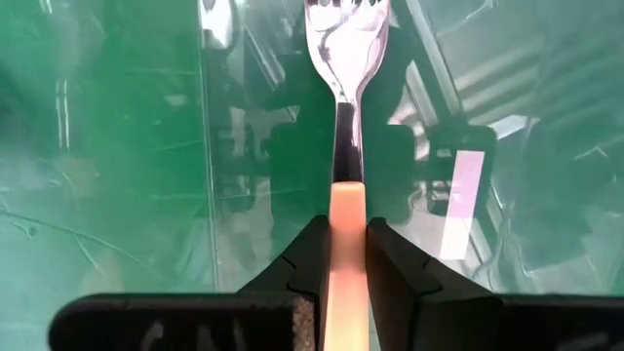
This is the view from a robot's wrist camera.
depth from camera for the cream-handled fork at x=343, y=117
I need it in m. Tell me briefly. Estimated at 0.093 meters.
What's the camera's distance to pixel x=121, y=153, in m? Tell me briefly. 0.103 meters or so.
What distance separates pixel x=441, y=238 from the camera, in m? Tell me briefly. That's 0.116 meters.
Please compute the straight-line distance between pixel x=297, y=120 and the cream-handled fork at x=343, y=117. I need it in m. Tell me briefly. About 0.018 meters apart.
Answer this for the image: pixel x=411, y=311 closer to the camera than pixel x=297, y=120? Yes.
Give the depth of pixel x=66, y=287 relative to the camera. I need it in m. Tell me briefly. Depth: 0.115 meters.
